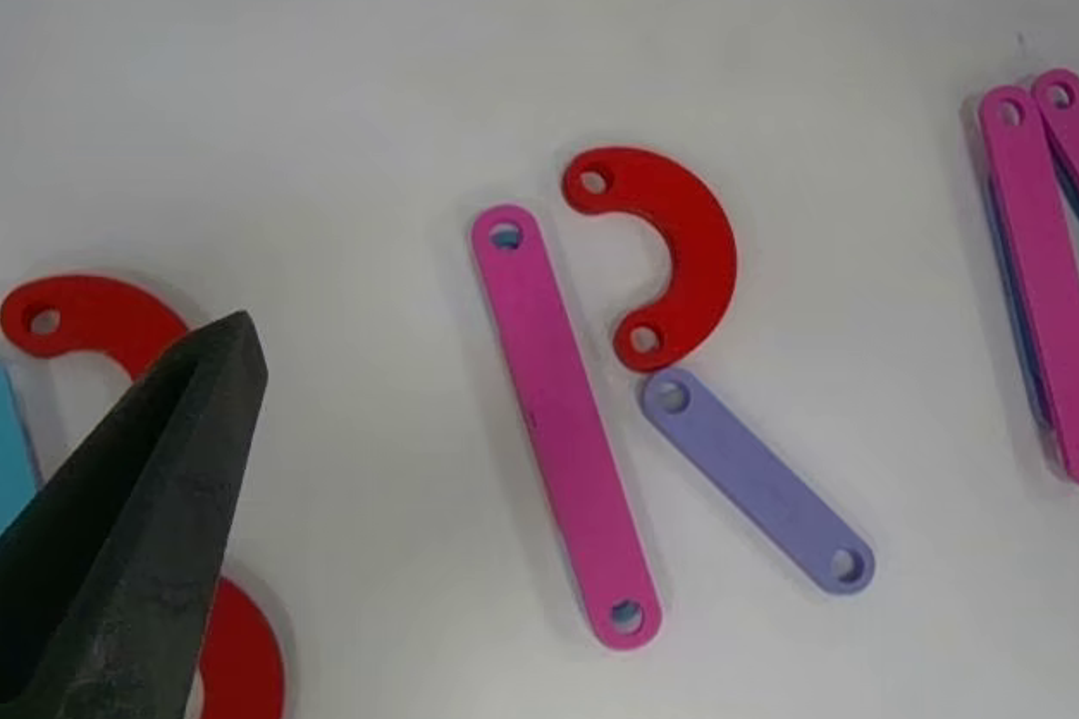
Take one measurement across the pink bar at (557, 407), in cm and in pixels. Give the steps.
True size ≈ 13.2 cm
Edges: (494, 207), (634, 648)
Size in pixels = √((634 - 494)² + (648 - 207)²) = 463 px
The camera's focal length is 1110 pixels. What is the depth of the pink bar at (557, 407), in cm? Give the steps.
Distance from the camera = focal length × true size / size in pixels = 1110 × 13.2 / 463 = 31.6 cm
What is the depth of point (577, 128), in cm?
34.2
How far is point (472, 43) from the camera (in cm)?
34.1
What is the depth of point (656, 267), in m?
0.34
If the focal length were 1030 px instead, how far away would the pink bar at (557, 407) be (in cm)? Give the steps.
Distance from the camera = focal length × true size / size in pixels = 1030 × 13.2 / 463 = 29.4 cm
